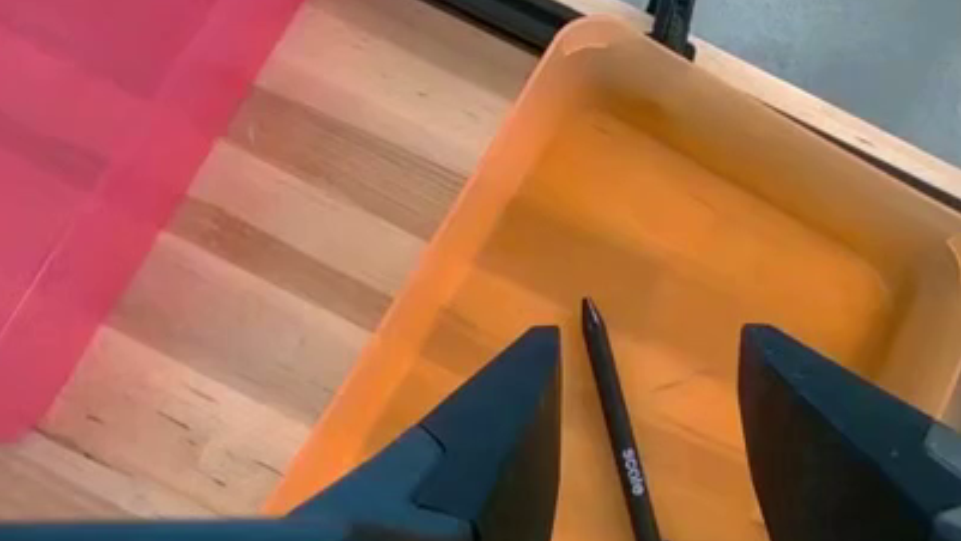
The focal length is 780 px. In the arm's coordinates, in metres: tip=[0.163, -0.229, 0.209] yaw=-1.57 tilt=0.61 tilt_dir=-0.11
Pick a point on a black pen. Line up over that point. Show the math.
Black pen: pixel (621, 451)
Spot straight below the gripper: (570, 401)
Offset right in the picture ≈ 0.021 m
Offset up in the picture ≈ -0.020 m
Picture right, in the arm's axes = (cos(yaw), sin(yaw)) = (cos(-1.57), sin(-1.57)) = (0.001, -1.000)
Picture up, in the arm's axes = (-sin(yaw), cos(yaw)) = (1.000, 0.001)
Move = offset right * picture right + offset up * picture up = 0.021 * (0.001, -1.000) + (-0.020) * (1.000, 0.001) = (-0.020, -0.021) m
New position = tip + move = (0.163, -0.229) + (-0.020, -0.021) = (0.143, -0.250) m
Distance to move = sqrt((-0.020)^2 + (-0.021)^2) = 0.029 m
Lined up before moving (within 0.02 m)? 0.029 >= 0.02, so no
